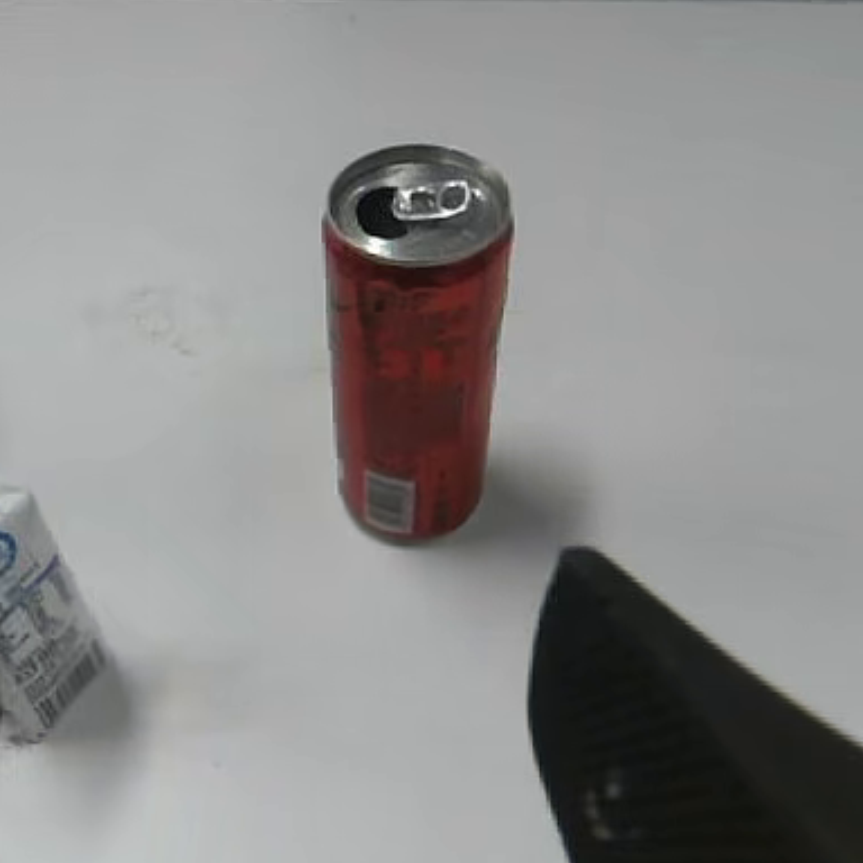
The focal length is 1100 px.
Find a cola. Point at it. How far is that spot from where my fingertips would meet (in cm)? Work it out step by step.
Where the fingertips would meet: pixel (266, 648), depth ≈ 12.1 cm
Cola: pixel (419, 344), depth ≈ 32.8 cm
Ahead = object depth - fingertip depth = 32.8 - 12.1 = 20.7 cm
Right of the fingertips ≈ 4.4 cm
Down from the fingertips ≈ -4.7 cm
Distance = √(ahead² + right² + down²) = √(20.7² + 4.4² + (-4.7)²) = 21.7 cm
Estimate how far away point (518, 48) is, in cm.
62.6
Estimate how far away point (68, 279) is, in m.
0.531
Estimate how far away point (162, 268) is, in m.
0.530
